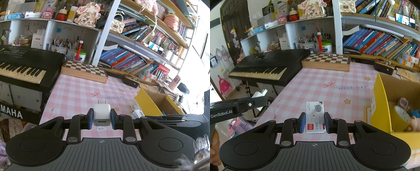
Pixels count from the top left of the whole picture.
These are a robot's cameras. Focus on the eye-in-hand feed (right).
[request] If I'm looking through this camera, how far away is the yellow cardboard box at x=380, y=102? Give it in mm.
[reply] Estimated at 217 mm.
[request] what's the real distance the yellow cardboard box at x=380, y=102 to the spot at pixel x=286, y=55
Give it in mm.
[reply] roughly 683 mm
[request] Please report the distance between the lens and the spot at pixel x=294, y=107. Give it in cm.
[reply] The spot at pixel x=294, y=107 sits about 36.3 cm away.
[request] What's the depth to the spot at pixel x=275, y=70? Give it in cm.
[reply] It's roughly 59.3 cm from the lens.
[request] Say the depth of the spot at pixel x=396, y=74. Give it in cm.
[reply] About 46.2 cm.
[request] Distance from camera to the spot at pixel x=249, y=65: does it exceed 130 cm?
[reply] no
